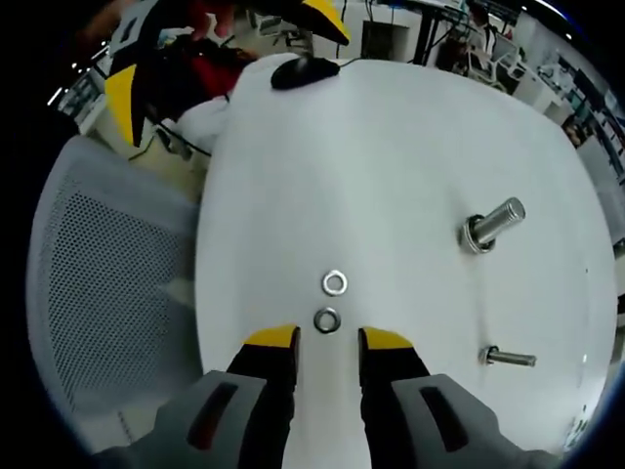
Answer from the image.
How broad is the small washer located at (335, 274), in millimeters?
Approximately 18 mm.
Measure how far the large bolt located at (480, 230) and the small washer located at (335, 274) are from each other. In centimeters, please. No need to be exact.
That's roughly 12 cm.
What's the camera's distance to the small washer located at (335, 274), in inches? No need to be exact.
6 in, roughly.
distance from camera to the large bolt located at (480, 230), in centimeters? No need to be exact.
It's 13 cm away.
